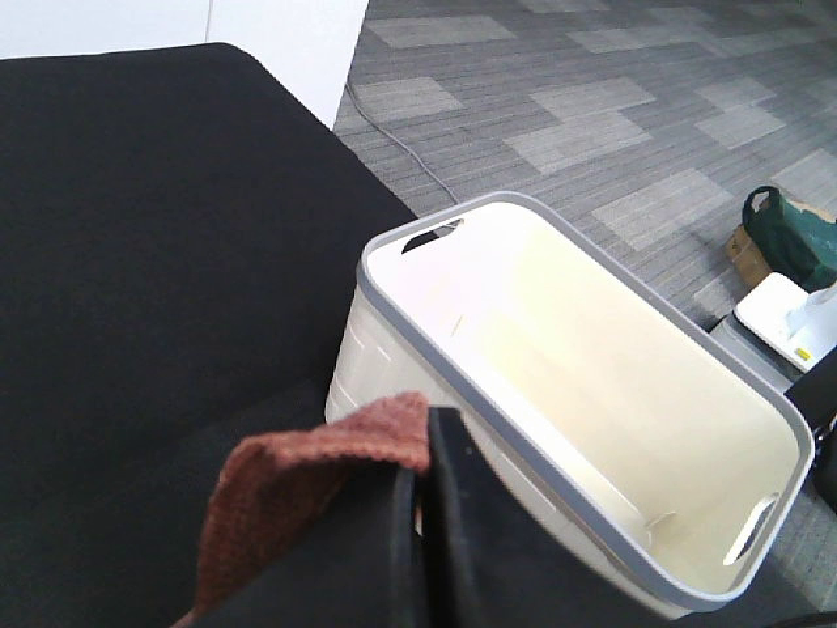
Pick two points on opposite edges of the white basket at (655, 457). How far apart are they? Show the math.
Real size: about 35.9 cm
Opposite edges: (358, 268), (784, 515)
Size in pixels = sqrt((784 - 358)^2 + (515 - 268)^2) = 492 px
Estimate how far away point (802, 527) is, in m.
1.76
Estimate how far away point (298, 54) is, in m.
1.30
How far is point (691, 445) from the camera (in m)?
0.62
